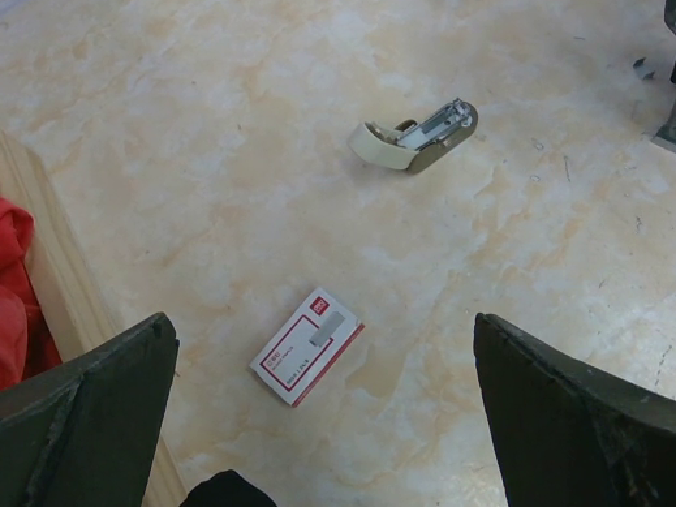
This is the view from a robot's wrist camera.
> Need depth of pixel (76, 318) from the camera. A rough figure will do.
31 cm.
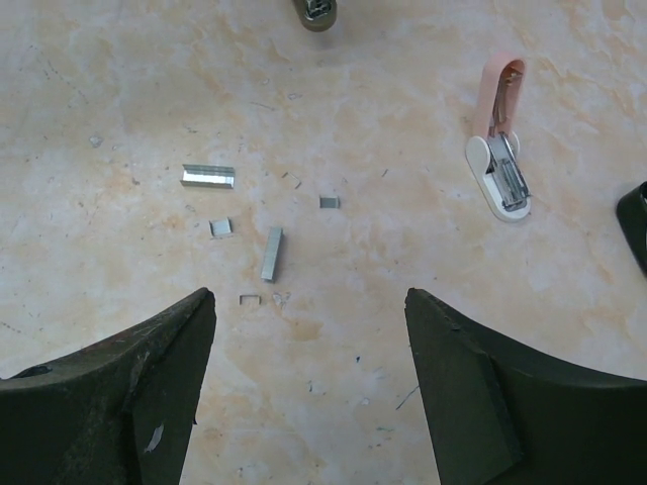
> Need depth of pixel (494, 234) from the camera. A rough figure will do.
28 cm.
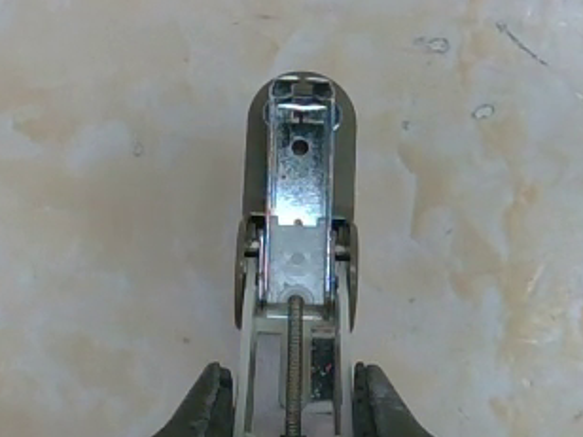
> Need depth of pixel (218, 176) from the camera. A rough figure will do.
24 cm.
